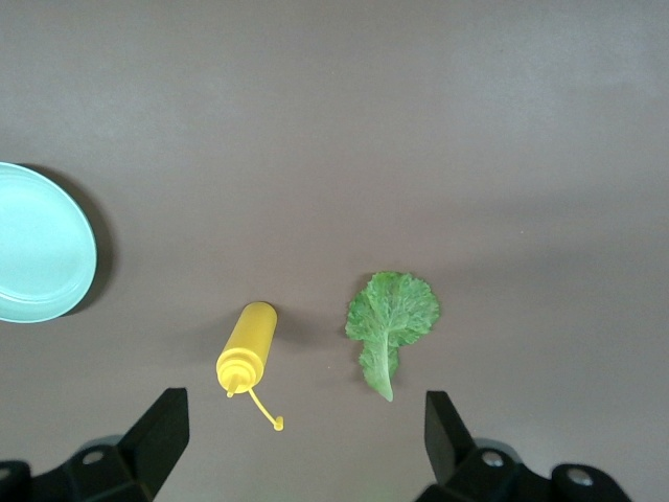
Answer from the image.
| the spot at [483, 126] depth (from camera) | 19 inches. |
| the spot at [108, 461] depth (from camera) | 4 inches. |
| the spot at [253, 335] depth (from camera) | 17 inches. |
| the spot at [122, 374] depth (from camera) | 22 inches. |
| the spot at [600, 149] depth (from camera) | 20 inches. |
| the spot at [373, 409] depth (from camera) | 23 inches. |
